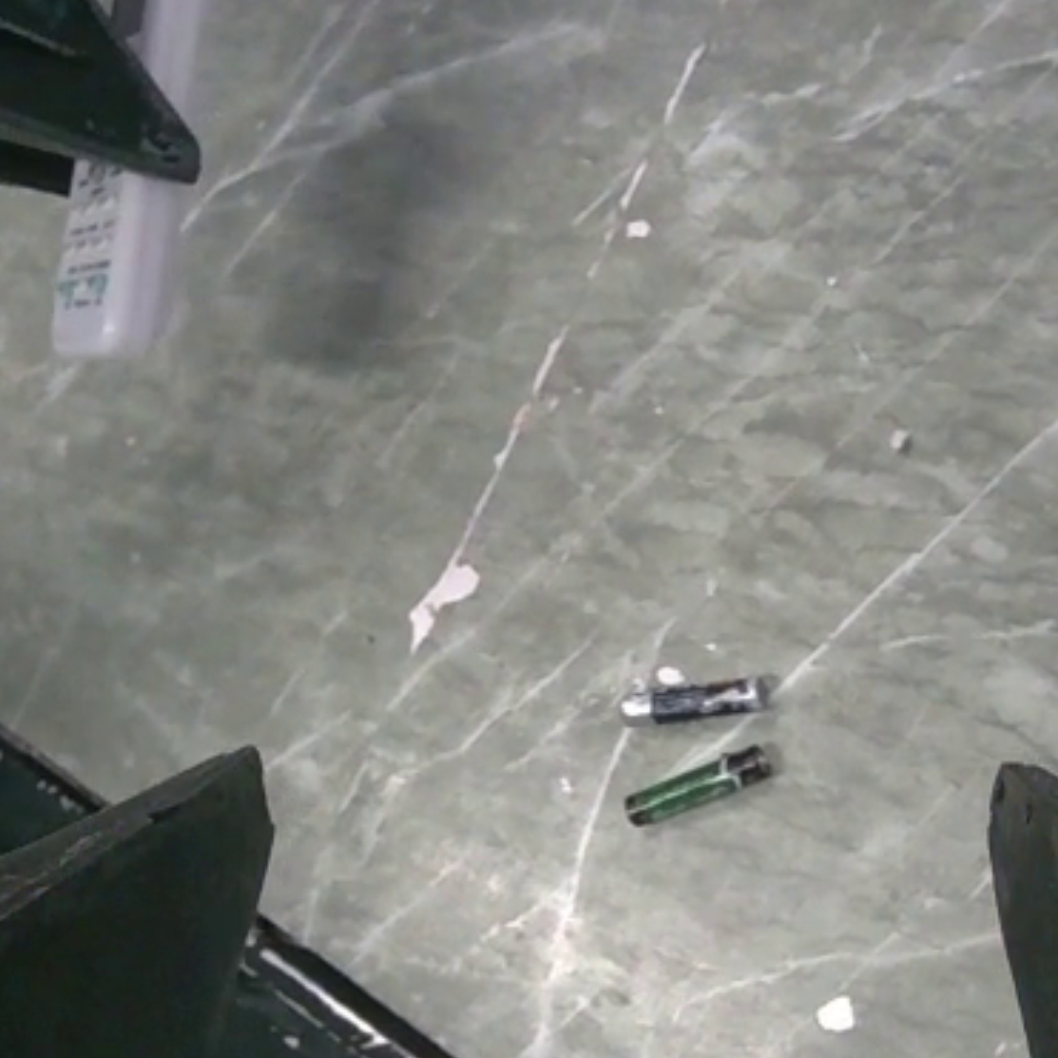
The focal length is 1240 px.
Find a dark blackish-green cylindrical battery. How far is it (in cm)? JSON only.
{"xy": [734, 768], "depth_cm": 35.0}
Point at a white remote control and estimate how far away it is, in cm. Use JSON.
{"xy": [115, 283], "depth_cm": 34.4}
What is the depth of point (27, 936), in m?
0.095
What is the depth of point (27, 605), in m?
0.465
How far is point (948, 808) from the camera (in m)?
0.334
